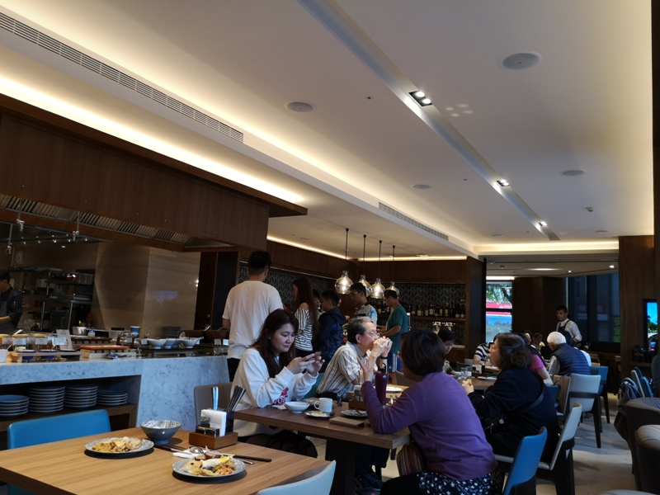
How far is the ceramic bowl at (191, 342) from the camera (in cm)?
465.0
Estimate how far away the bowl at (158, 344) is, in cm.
423.8
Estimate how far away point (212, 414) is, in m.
1.94
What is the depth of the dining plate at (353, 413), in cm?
275.8
